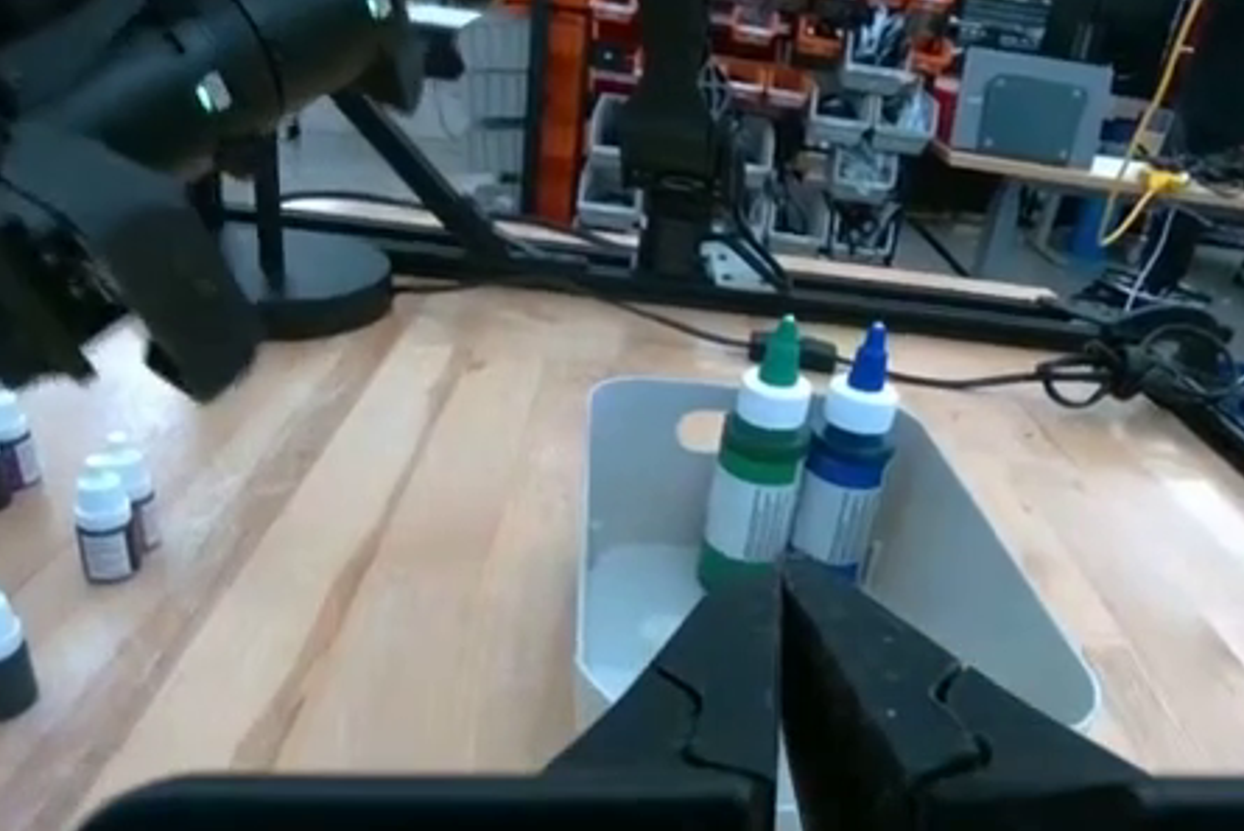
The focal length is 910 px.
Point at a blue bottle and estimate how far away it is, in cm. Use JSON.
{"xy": [854, 440], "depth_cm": 34.6}
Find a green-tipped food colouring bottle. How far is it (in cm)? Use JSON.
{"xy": [767, 437], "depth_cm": 33.7}
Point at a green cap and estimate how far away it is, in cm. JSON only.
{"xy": [778, 373], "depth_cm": 33.6}
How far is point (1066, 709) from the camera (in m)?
0.244
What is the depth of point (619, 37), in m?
2.260
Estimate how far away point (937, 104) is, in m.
2.154
